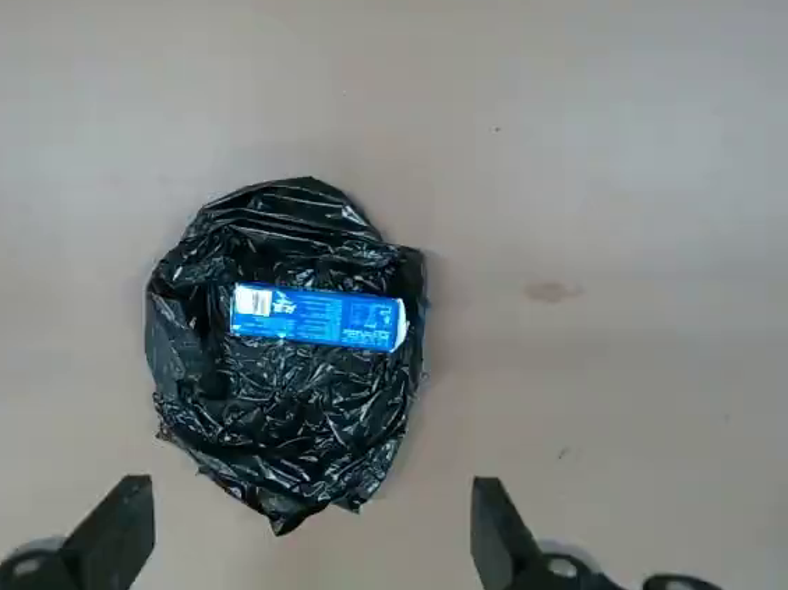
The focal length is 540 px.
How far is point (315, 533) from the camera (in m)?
0.691
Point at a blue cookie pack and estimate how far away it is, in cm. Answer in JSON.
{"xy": [318, 317], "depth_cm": 57.3}
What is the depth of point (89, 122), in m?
0.601
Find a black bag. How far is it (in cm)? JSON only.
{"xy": [288, 413], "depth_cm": 65.2}
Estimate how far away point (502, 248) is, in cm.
62.2
